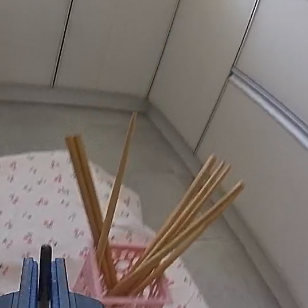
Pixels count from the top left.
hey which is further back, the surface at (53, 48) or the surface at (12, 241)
That's the surface at (53, 48).
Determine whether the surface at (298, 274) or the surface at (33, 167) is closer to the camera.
The surface at (33, 167) is closest.
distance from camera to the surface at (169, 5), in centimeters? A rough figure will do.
126 cm or so.
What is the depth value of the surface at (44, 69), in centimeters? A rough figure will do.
It's 120 cm away.
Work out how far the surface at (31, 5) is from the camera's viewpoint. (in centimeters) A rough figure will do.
Estimated at 103 cm.
